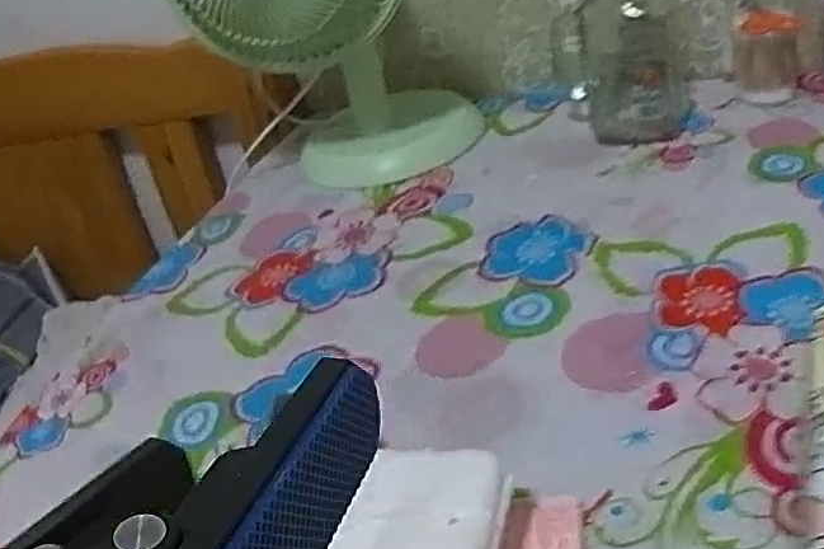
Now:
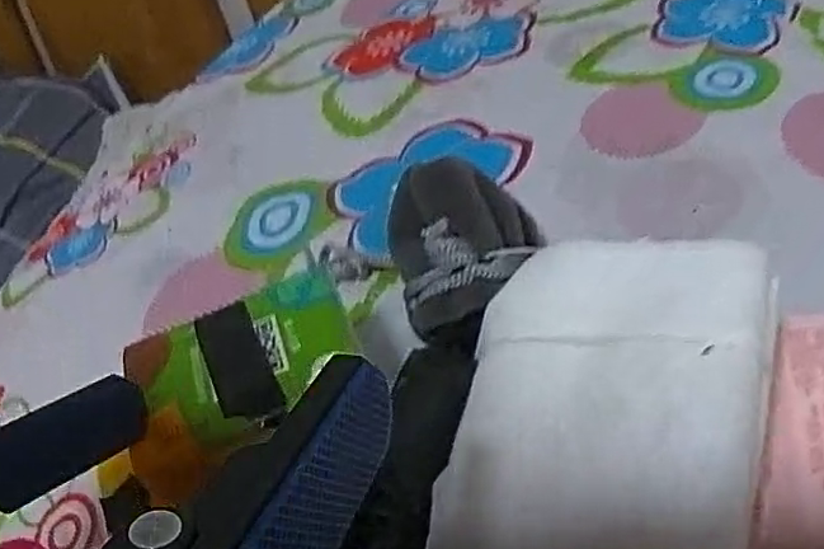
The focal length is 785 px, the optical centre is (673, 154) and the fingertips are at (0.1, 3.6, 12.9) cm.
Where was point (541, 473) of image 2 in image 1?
out of view
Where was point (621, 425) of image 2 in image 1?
out of view
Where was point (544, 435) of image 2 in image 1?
out of view
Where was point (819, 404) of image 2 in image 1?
out of view
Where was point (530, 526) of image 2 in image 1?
out of view
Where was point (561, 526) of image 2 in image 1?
out of view
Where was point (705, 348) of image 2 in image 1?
[451, 520]
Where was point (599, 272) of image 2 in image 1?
[395, 471]
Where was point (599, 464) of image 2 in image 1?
out of view
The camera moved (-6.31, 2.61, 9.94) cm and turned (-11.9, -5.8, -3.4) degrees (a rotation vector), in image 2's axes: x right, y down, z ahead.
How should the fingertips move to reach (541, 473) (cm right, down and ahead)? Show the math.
In image 1: out of view, so can't triangulate
Depth by eye ≈ 15.1 cm
Right of the camera ≈ -2.7 cm
Down from the camera ≈ 6.6 cm
From the fingertips = (right, down, depth) − fingertips = (-2.7, 6.6, 15.1) − (0.1, 3.6, 12.9) = (-2.8, 3.0, 2.2) cm
Is that point where the fingertips would close? no
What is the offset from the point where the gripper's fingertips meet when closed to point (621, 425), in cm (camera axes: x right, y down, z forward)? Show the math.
In image 1: out of view, so can't triangulate
Depth by eye ≈ 15.6 cm
Right of the camera ≈ -1.1 cm
Down from the camera ≈ 5.6 cm
From the fingertips = (right, down, depth) − fingertips = (-1.1, 5.6, 15.6) − (0.1, 3.6, 12.9) = (-1.2, 2.0, 2.7) cm
Is that point where the fingertips would close? no
